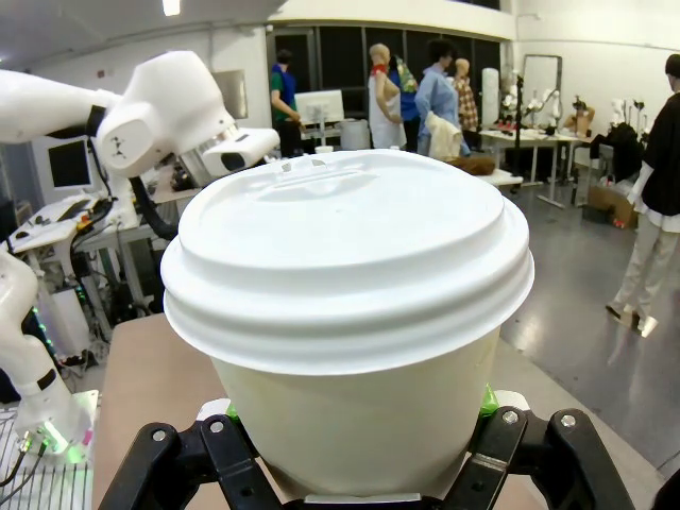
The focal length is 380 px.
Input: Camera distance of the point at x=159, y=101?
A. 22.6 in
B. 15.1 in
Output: B
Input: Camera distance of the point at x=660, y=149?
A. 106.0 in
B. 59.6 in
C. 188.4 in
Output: B
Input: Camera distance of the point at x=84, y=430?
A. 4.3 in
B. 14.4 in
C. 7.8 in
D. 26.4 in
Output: D
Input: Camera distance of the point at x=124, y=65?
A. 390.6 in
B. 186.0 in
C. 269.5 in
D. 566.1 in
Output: B
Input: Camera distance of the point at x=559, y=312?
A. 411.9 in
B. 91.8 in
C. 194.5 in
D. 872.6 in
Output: B
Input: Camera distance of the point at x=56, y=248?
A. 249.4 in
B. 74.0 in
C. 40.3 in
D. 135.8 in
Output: B
